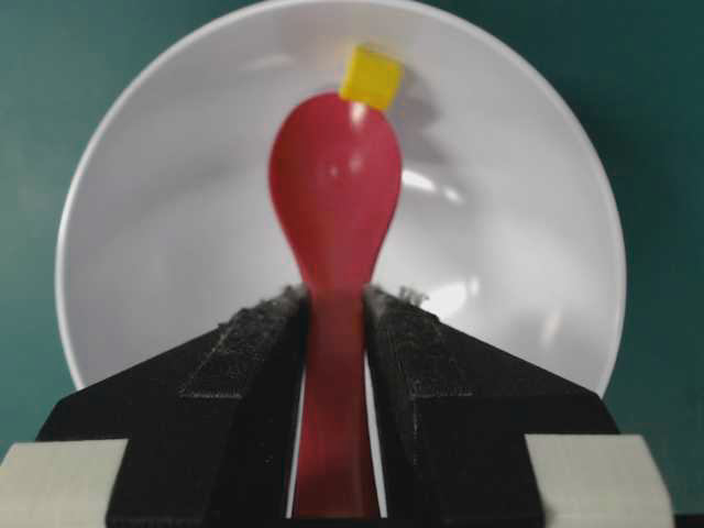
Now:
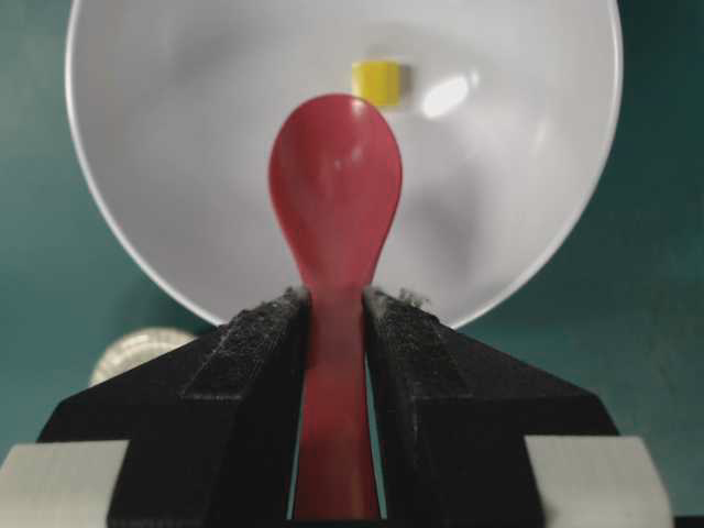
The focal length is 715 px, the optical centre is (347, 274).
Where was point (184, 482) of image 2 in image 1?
on the gripper
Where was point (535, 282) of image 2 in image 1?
hidden
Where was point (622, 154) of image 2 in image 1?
hidden
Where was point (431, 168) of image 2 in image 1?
hidden
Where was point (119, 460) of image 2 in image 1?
on the gripper
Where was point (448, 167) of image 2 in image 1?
hidden
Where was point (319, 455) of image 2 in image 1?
moved
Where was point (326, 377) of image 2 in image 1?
moved
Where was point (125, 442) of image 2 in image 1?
on the gripper
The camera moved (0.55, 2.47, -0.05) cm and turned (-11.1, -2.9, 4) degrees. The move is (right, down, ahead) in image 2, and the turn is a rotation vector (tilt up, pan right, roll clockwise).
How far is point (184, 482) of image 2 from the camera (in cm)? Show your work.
In image 1: it moves with the camera, so can't triangulate
Depth: about 7.6 cm
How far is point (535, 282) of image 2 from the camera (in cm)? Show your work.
In image 1: hidden, so can't triangulate
Depth: about 25.7 cm
